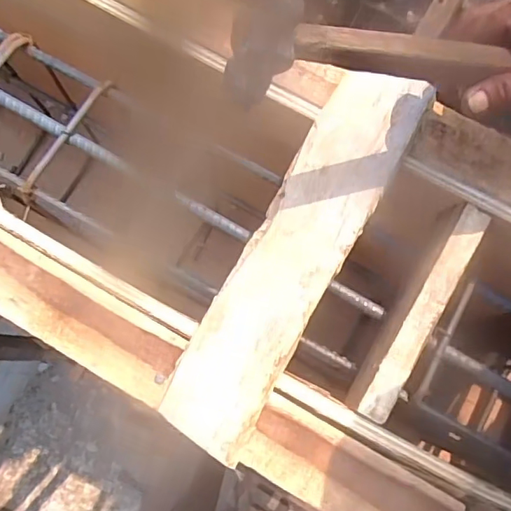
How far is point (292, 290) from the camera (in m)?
0.408
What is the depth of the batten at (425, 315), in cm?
43.9
